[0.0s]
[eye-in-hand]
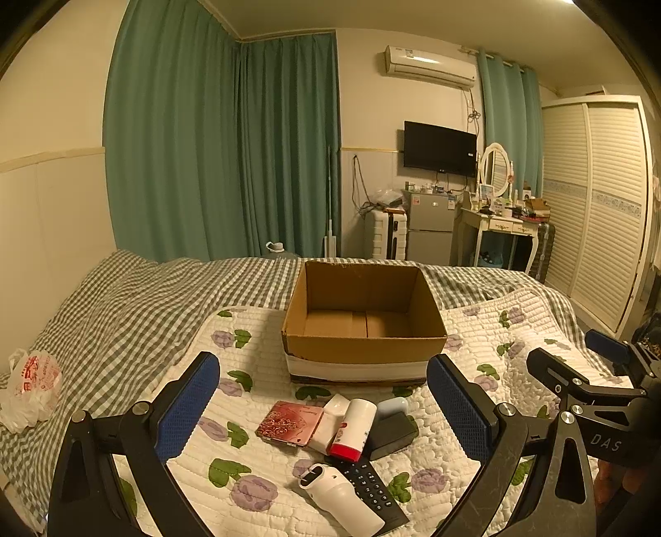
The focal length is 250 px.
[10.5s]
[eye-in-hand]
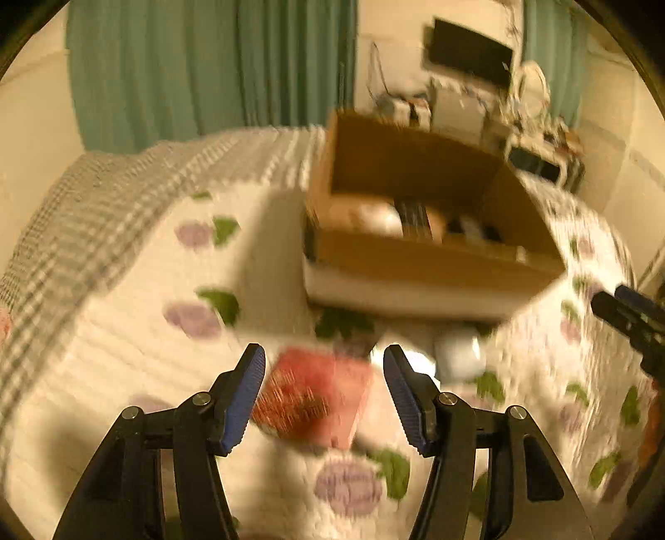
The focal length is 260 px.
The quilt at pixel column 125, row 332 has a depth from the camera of 0.143 m.
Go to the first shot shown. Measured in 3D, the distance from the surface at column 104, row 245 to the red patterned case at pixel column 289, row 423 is 0.934 m.
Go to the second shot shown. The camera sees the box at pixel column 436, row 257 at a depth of 0.141 m.
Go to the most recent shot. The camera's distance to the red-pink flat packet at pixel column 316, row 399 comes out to 0.157 m.
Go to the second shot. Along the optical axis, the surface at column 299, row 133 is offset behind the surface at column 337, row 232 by 0.307 m.
